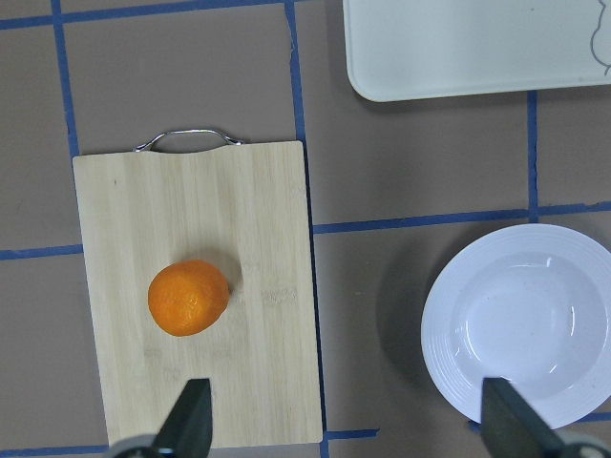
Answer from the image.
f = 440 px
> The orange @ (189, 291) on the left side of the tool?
Yes.
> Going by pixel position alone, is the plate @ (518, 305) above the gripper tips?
Yes.
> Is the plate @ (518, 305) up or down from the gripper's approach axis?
Down.
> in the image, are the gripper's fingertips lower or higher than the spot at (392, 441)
Higher.
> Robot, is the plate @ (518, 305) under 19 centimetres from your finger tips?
No.
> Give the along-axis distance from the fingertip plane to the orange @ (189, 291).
25.1 centimetres.
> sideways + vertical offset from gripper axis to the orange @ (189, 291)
12.5 centimetres left, 2.8 centimetres down.
